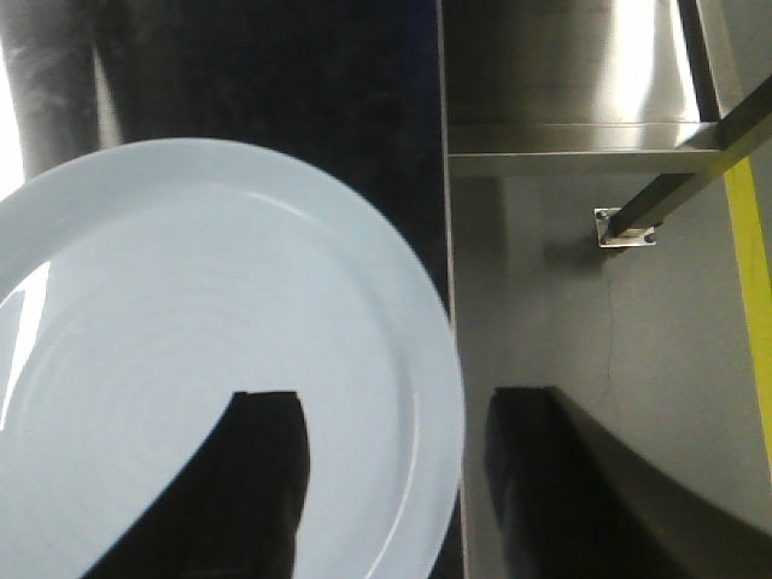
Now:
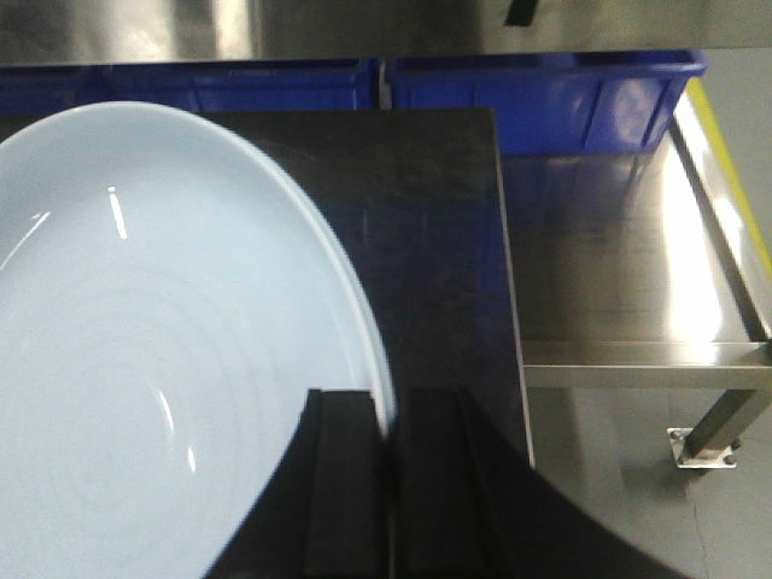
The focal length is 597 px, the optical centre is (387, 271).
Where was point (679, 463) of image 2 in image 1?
[601, 243]
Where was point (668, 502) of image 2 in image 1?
[585, 277]
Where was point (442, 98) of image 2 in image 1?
out of view
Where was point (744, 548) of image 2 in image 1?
[651, 317]
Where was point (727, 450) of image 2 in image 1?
[650, 229]
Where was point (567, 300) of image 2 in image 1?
[506, 74]
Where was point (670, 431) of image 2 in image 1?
[596, 211]
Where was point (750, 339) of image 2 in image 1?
[701, 118]
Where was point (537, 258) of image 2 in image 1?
[474, 20]
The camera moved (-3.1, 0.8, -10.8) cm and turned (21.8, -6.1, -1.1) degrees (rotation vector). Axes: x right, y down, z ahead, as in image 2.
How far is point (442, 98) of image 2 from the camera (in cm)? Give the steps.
In image 1: out of view, so can't triangulate
Depth by eye ≈ 97.6 cm
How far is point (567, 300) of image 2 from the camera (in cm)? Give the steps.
In image 1: (506, 74)
Lens distortion: small
Corrected for the turn = (506, 74) rotated by (-21.8, 6.1, 1.1) degrees = (568, 309)
Parallax in y = 309 − 300 = 9 px, too small to triangulate
Depth by eye ≈ 86.8 cm
